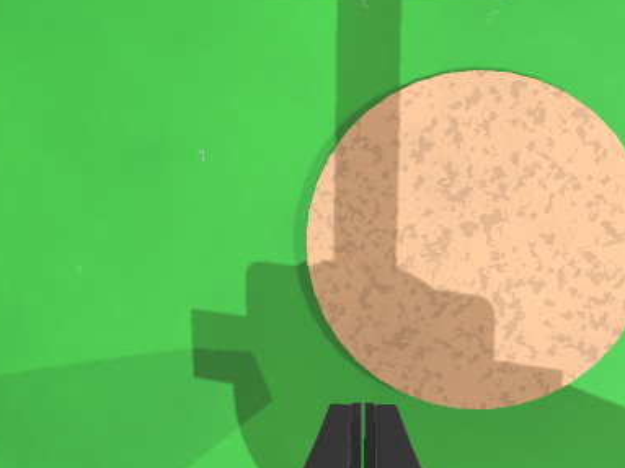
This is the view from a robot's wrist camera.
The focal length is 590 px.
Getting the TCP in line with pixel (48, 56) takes 10.0cm left and 6.5cm up.
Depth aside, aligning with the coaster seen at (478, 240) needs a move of 3.0cm right and 2.8cm up.
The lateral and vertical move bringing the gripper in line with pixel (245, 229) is 3.6cm left and 2.2cm up.
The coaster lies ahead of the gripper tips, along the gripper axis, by 4.0cm.
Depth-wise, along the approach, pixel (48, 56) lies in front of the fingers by 9.4cm.
